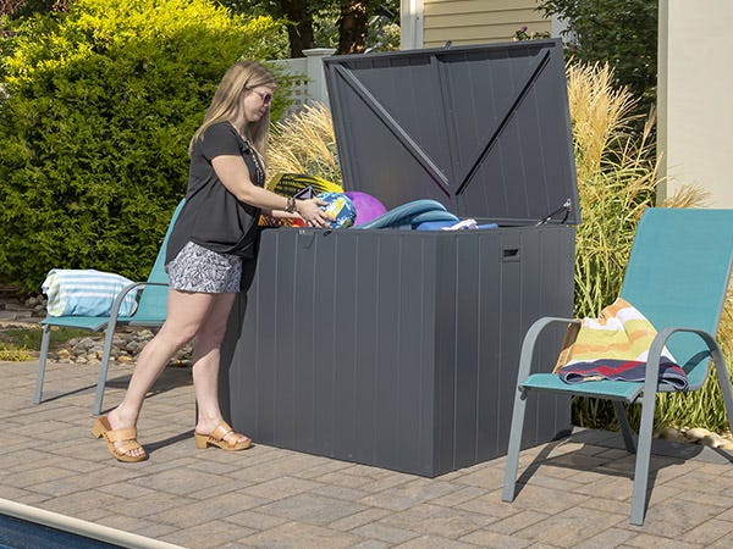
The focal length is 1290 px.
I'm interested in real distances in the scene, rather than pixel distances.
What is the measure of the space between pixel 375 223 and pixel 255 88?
81cm

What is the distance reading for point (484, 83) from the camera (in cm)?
642

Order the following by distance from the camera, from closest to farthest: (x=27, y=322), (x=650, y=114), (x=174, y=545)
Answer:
1. (x=174, y=545)
2. (x=650, y=114)
3. (x=27, y=322)

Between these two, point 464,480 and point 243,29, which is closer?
point 464,480

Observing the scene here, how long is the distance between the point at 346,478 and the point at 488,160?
1.93m

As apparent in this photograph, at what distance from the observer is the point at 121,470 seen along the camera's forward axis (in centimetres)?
562

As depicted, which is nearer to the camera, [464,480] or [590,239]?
[464,480]

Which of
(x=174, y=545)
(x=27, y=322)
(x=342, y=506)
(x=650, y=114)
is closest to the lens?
(x=174, y=545)

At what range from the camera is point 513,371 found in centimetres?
590

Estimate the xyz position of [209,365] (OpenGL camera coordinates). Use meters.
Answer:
(-0.73, -0.42, -6.01)

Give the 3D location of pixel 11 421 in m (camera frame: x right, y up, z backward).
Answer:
(-1.82, -0.76, -6.66)

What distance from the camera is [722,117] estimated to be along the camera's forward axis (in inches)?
300

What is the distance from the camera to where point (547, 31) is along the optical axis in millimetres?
12669

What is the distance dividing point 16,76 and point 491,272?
23.8 feet

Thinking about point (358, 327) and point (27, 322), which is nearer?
point (358, 327)

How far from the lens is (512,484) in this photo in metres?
5.08

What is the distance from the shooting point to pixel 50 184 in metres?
11.4

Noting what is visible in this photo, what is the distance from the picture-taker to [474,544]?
4503mm

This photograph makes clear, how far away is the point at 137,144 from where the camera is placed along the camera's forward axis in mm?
11227

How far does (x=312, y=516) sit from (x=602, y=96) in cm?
366

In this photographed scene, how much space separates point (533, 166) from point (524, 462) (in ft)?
4.89

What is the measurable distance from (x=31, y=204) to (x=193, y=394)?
465 centimetres

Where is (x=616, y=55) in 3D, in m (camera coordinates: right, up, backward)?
(2.02, 1.77, -10.36)
